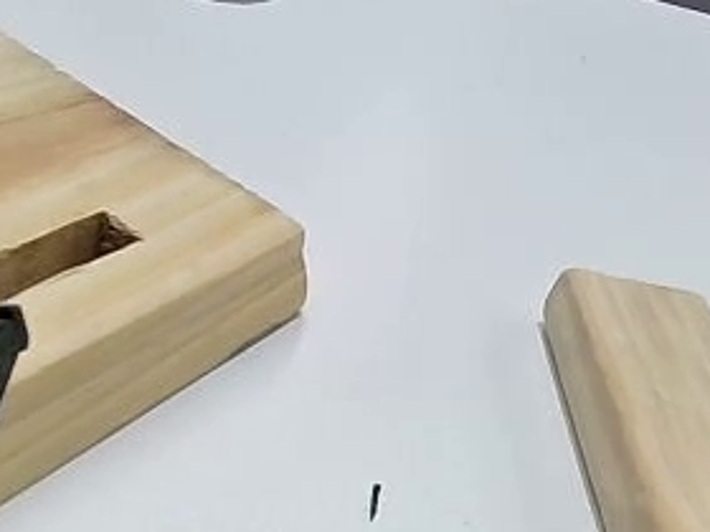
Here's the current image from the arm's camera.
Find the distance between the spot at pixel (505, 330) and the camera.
19.5 cm, roughly.
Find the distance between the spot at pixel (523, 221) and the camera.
23.4 cm, roughly.
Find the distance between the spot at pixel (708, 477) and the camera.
14.2 cm, roughly.
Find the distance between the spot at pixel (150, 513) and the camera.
14.3 cm, roughly.
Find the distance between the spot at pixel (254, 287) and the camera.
17.2 cm, roughly.
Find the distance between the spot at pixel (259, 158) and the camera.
24.2 cm, roughly.
